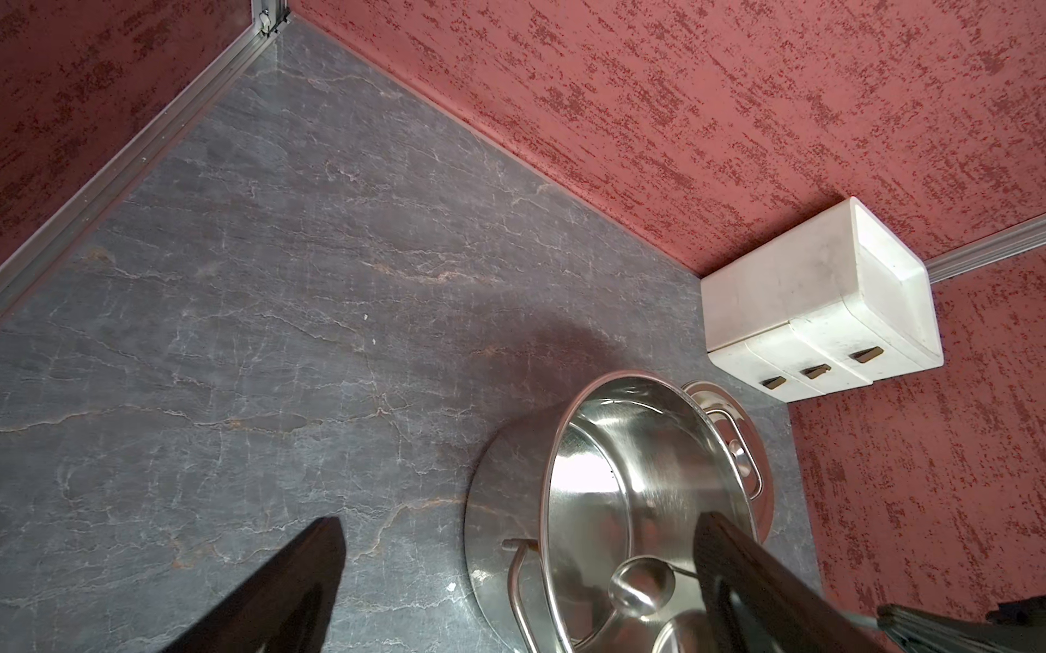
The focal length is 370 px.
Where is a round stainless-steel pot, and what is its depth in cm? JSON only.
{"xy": [597, 479], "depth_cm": 49.4}
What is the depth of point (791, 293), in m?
0.623
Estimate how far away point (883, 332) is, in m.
0.571
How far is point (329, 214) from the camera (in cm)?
44.1
